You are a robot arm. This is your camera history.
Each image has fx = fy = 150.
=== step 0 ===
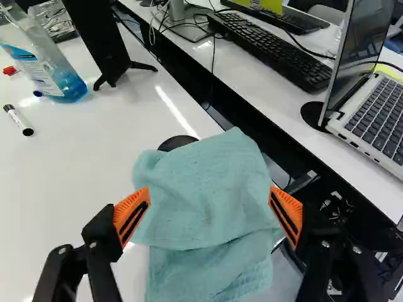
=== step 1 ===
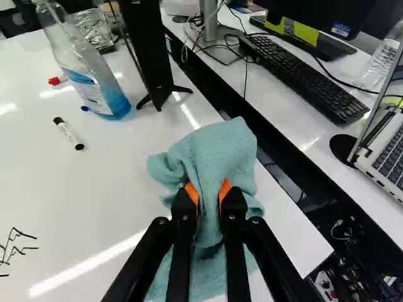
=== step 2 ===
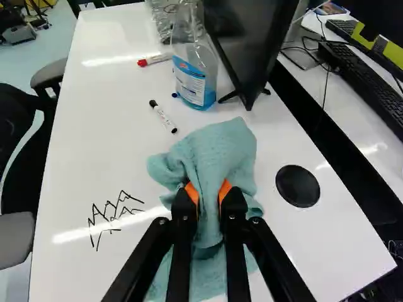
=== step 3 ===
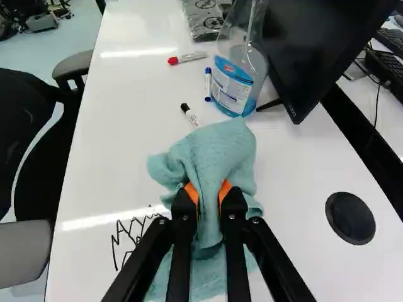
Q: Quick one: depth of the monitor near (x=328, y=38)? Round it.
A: 0.21 m.
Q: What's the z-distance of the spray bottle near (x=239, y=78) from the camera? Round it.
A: 0.27 m.
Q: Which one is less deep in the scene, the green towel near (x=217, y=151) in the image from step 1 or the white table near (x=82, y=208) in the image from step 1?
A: The green towel.
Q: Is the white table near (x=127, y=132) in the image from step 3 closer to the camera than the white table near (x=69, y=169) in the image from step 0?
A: No.
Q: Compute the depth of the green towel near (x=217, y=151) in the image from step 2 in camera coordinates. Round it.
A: 0.14 m.
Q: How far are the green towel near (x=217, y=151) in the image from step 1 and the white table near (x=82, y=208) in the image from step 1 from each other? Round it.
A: 0.27 m.
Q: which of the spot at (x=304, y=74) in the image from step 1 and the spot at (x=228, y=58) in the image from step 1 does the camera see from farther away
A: The spot at (x=228, y=58) in the image from step 1.
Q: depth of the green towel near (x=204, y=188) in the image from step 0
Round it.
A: 0.20 m.
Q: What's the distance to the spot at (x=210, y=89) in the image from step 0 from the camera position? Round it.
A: 0.40 m.
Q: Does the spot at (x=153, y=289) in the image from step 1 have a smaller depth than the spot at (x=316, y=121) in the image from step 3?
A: Yes.
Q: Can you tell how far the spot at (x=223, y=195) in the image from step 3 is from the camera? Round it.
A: 0.13 m.
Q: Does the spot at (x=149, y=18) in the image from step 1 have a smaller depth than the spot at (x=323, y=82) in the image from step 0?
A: Yes.
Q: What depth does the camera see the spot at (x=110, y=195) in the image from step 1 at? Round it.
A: 0.27 m.
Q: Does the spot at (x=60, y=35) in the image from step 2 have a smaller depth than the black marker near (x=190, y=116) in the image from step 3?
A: No.
